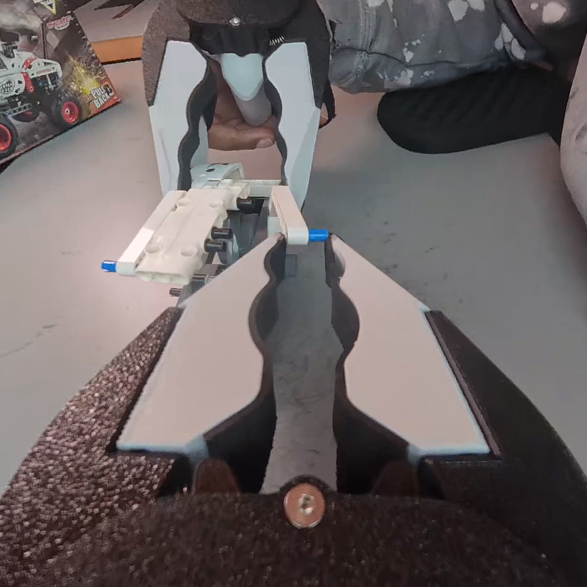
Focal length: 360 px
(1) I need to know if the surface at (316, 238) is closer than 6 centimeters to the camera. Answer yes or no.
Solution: No
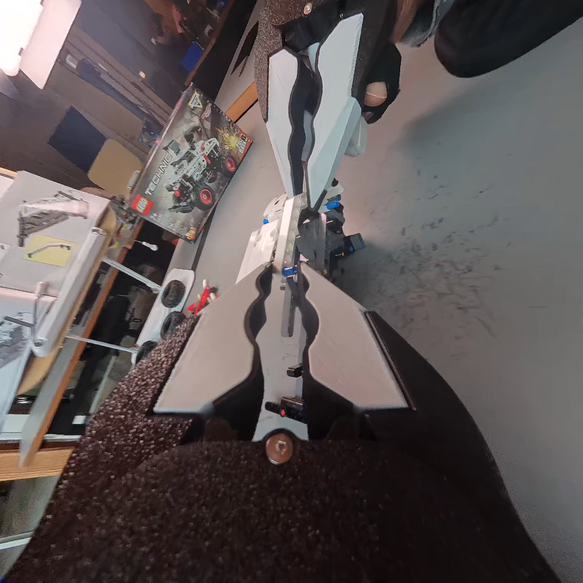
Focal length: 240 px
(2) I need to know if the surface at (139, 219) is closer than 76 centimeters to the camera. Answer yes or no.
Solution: No
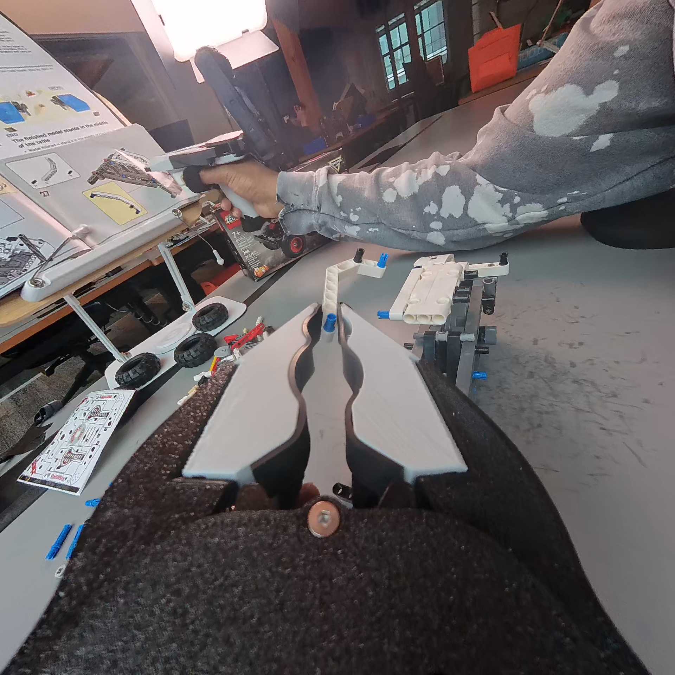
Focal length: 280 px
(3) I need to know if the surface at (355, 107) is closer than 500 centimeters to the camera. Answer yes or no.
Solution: Yes
